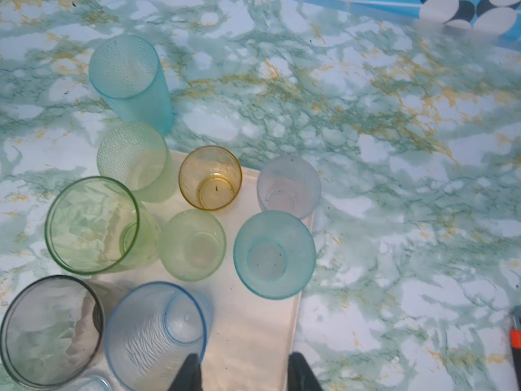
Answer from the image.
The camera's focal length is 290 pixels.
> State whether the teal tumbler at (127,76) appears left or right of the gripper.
Hmm, left.
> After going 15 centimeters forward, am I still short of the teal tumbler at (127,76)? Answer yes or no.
yes
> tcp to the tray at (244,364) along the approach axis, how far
17.3 centimeters forward.
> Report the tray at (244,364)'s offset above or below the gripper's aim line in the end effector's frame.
The up/down move of the end effector in its own frame that lines it up with the tray at (244,364) is 24.0 centimeters down.
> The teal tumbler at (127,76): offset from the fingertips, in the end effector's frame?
Shift 12.8 centimeters left, 6.1 centimeters up and 29.4 centimeters forward.
